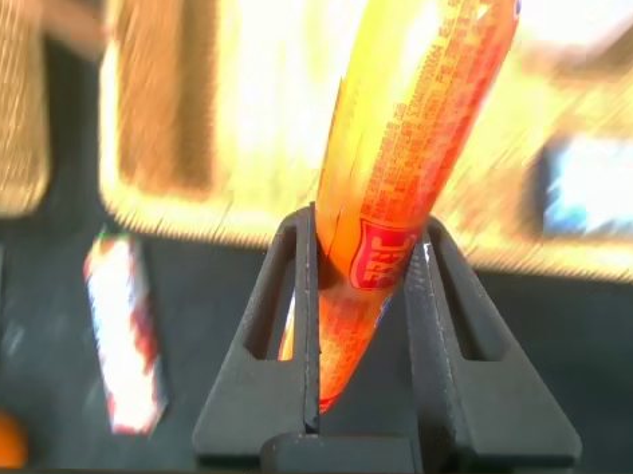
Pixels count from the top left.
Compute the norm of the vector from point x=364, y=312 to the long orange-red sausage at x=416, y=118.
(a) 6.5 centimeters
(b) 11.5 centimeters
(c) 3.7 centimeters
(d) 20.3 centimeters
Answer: (a)
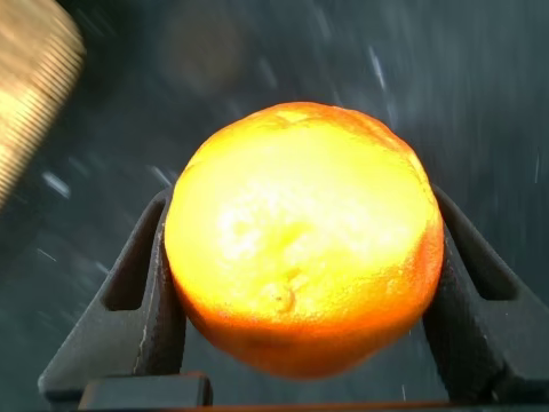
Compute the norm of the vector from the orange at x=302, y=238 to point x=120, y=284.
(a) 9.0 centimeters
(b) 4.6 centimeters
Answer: (b)
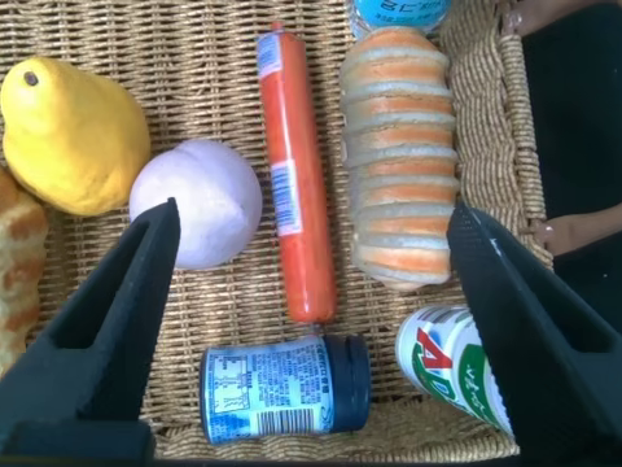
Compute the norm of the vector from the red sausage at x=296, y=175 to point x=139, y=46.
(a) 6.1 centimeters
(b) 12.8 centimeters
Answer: (b)
